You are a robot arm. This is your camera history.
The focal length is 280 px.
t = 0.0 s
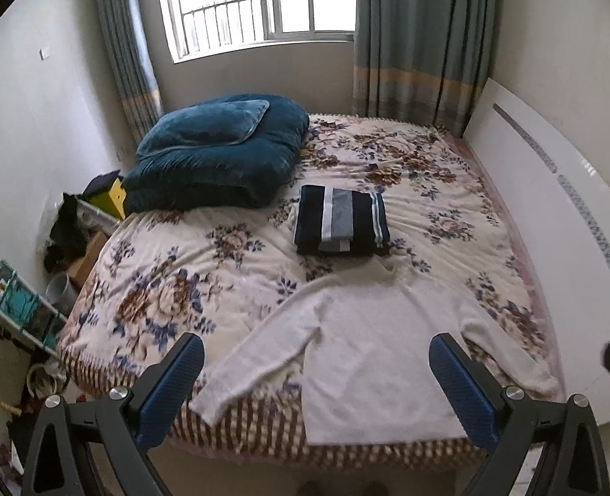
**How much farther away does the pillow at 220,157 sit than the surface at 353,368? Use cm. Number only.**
33

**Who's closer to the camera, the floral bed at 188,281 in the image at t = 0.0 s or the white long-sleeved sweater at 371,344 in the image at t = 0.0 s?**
white long-sleeved sweater

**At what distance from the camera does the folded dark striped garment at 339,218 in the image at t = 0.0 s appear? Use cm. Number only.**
84

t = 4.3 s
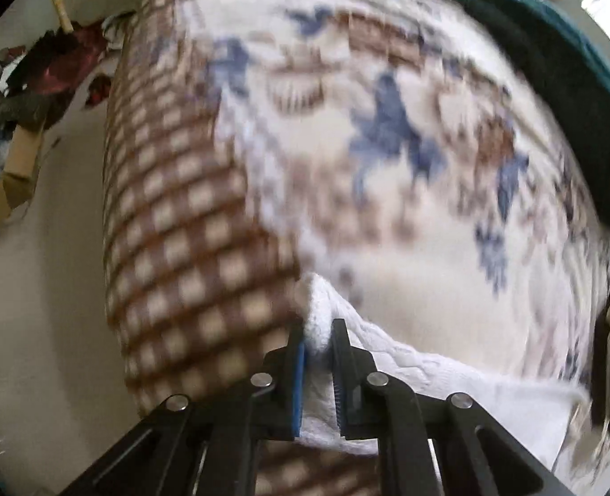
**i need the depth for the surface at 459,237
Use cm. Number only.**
19

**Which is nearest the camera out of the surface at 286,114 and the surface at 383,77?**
surface at 286,114

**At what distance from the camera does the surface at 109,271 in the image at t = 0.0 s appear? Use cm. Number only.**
92

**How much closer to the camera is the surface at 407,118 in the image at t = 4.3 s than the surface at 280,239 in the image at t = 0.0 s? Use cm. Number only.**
75

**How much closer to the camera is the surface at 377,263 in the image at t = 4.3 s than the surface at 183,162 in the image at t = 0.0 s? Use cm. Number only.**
84

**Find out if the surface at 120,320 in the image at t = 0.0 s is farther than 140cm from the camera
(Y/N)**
N.

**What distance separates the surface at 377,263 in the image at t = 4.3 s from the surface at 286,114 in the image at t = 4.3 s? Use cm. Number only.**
13

